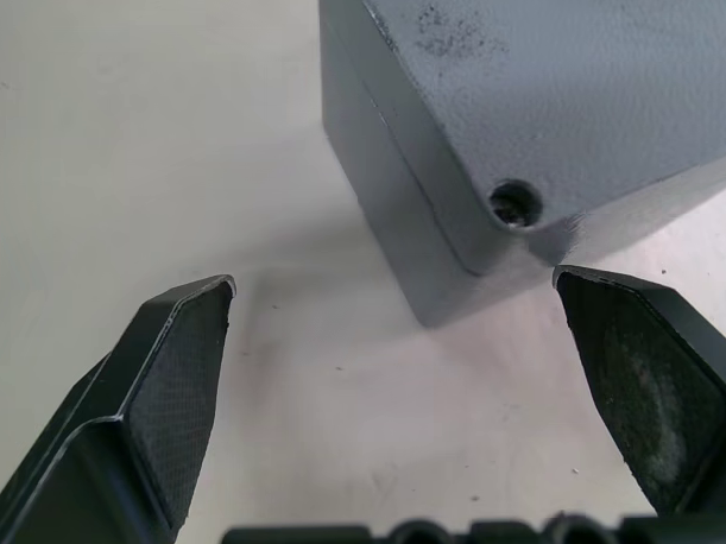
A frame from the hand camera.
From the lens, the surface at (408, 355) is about 4.6in away.
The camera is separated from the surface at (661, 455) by 2.8in.
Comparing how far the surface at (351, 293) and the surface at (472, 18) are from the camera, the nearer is the surface at (472, 18).
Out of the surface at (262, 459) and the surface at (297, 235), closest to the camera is the surface at (262, 459).
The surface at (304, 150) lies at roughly 5.3in from the camera.
